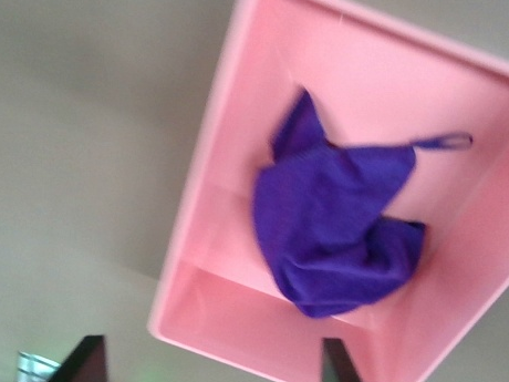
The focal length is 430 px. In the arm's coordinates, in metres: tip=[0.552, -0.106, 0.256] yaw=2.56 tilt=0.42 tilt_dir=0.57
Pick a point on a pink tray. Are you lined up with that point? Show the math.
Pink tray: at (387, 81)
Spot straight below the gripper: (279, 132)
Offset right in the image ≈ 0.087 m
Offset up in the image ≈ 0.046 m
Image right, in the arm's axes = (cos(yaw), sin(yaw)) = (cos(2.56), sin(2.56)) = (-0.836, 0.549)
Image up, in the arm's axes = (-sin(yaw), cos(yaw)) = (-0.549, -0.836)
Move = offset right × image right + offset up × image up = 0.087 × (-0.836, 0.549) + 0.046 × (-0.549, -0.836) = (-0.098, 0.009) m
Target = tip + move = (0.552, -0.106) + (-0.098, 0.009) = (0.454, -0.097) m
Length of the move = √((-0.098)² + 0.009²) = 0.098 m
Lined up (within 0.02 m)? 0.098 ≥ 0.02, so no
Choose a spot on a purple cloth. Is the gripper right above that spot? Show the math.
Purple cloth: at (335, 255)
Spot straight below the gripper: (279, 132)
Offset right in the image ≈ 0.058 m
Offset up in the image ≈ -0.110 m
Image right, in the arm's axes = (cos(yaw), sin(yaw)) = (cos(2.56), sin(2.56)) = (-0.836, 0.549)
Image up, in the arm's axes = (-sin(yaw), cos(yaw)) = (-0.549, -0.836)
Move = offset right × image right + offset up × image up = 0.058 × (-0.836, 0.549) + (-0.110) × (-0.549, -0.836) = (0.012, 0.124) m
Target = tip + move = (0.552, -0.106) + (0.012, 0.124) = (0.564, 0.018) m
Length of the move = √(0.012² + 0.124²) = 0.125 m
Lined up (within 0.02 m)? 0.125 ≥ 0.02, so no
